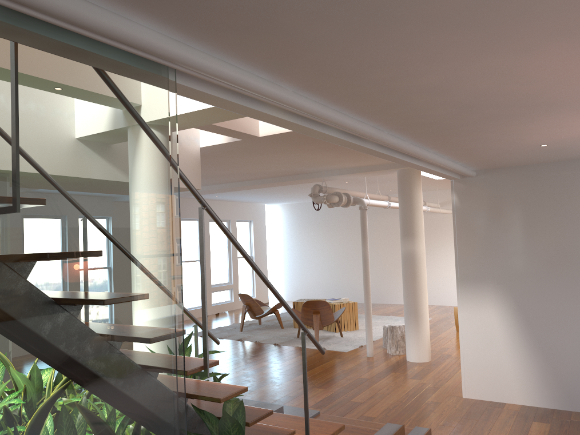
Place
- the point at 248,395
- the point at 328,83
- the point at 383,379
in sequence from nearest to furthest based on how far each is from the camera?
the point at 328,83, the point at 248,395, the point at 383,379

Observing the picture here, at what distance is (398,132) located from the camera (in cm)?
319

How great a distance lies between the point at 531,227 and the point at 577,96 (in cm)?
270

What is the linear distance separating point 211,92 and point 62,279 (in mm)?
967

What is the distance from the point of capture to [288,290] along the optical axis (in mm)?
14614

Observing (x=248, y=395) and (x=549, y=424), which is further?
(x=248, y=395)

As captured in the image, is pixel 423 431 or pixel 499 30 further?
pixel 423 431

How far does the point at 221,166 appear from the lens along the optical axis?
6.63m

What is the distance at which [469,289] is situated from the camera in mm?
5239

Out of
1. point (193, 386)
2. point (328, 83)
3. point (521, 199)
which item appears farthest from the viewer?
point (521, 199)

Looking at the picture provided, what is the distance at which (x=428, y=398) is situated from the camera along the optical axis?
5269 millimetres

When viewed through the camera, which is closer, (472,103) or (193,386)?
(193,386)

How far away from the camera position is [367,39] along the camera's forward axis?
1.69 metres

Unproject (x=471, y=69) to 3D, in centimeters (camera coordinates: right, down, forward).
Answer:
(73, -59, 204)

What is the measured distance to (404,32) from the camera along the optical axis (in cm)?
164

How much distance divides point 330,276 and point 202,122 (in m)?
10.6

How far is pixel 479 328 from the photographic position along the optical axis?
5.18 m

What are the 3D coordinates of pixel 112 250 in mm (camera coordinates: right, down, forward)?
(-512, 94, 1463)

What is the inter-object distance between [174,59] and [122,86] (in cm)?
19

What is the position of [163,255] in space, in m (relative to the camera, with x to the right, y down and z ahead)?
(-0.41, 0.12, 1.63)

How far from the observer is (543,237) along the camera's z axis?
4889 millimetres

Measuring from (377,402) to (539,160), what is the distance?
9.40ft

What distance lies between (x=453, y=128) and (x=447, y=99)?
28.6 inches
